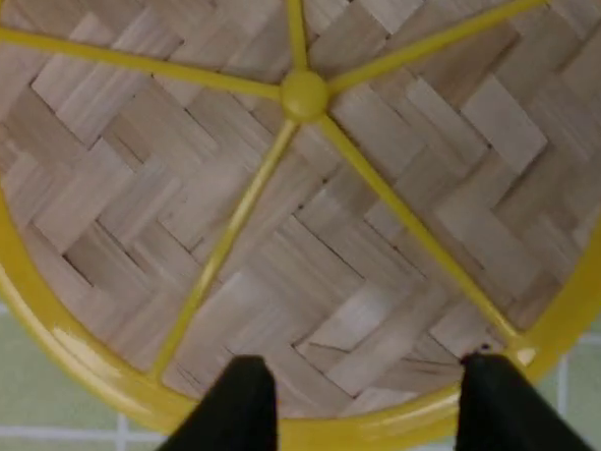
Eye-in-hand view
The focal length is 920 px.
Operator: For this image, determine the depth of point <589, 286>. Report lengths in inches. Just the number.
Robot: 10.8
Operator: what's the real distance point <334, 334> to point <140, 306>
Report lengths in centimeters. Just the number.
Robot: 5.8
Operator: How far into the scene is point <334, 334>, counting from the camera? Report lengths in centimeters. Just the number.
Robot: 27.5
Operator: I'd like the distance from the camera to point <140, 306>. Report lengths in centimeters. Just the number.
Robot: 27.9
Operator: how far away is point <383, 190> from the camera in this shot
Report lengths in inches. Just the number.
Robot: 10.7
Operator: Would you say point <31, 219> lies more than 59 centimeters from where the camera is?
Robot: no
